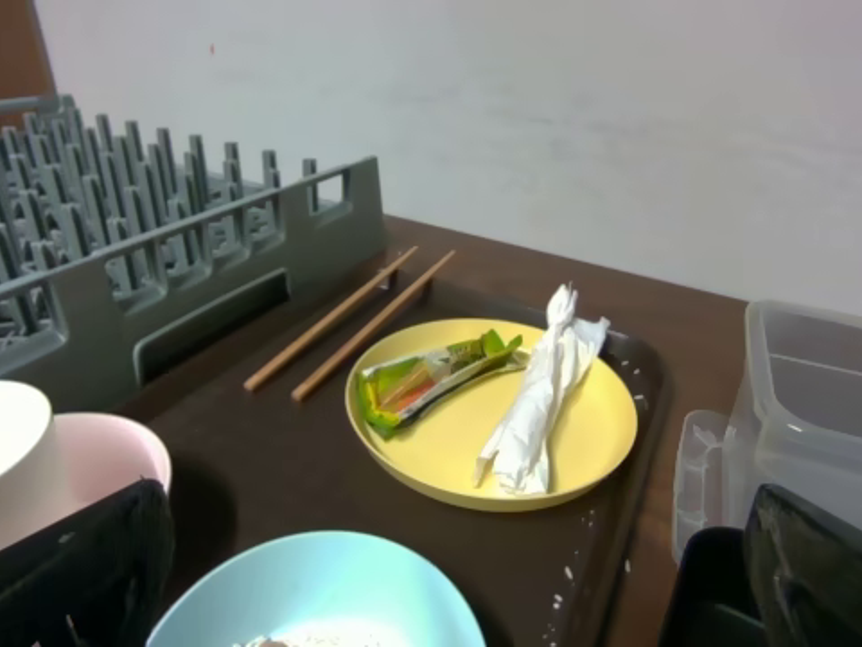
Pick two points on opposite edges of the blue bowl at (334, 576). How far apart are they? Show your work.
Physical span ≈ 10.0 cm
Opposite edges: (189, 589), (457, 589)
Apparent span = 457 − 189 = 268 px
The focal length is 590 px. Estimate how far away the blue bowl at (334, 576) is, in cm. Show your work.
Depth = focal length × physical span ÷ apparent span = 590 × 10.0 ÷ 268 = 22.0 cm
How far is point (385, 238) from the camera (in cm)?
61.7
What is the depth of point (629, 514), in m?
0.32
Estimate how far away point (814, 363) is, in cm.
33.9
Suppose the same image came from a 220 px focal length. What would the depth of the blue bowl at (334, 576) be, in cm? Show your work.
Depth = focal length × physical span ÷ apparent span = 220 × 10.0 ÷ 268 = 8.2 cm
